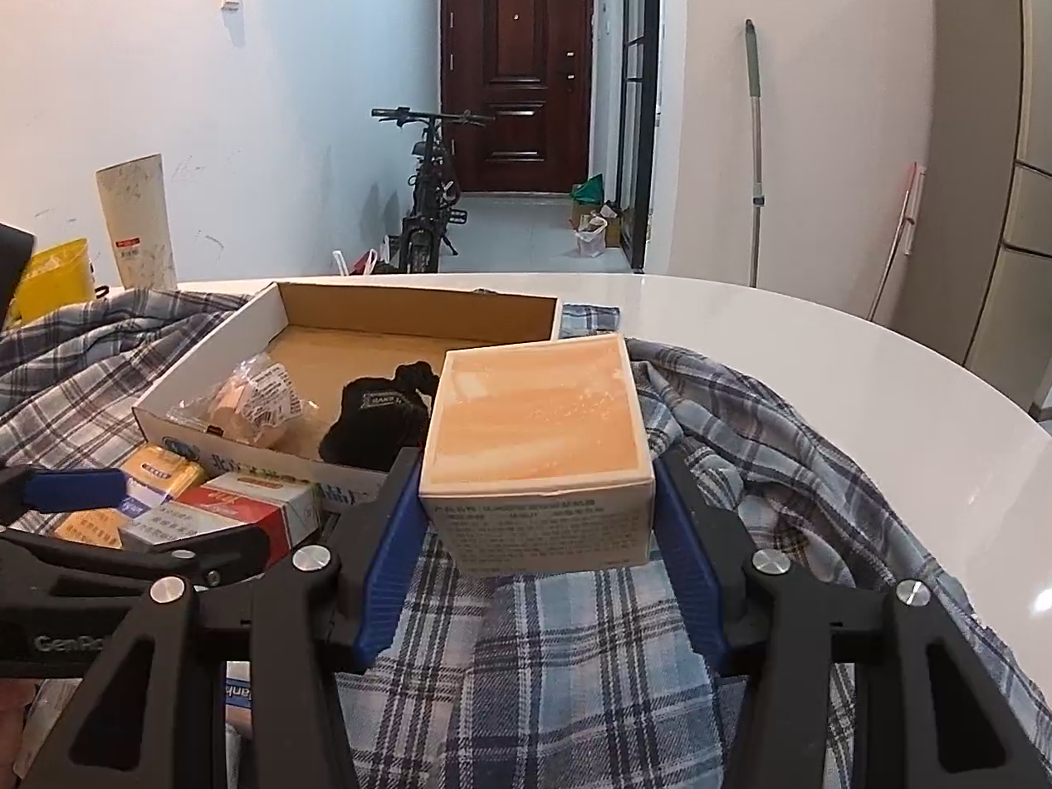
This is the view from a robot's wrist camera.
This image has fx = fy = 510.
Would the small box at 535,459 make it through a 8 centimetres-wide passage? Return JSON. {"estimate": true}
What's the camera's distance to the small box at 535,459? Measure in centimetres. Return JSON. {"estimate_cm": 10.7}
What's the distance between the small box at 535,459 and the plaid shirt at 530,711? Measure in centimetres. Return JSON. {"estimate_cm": 11.1}
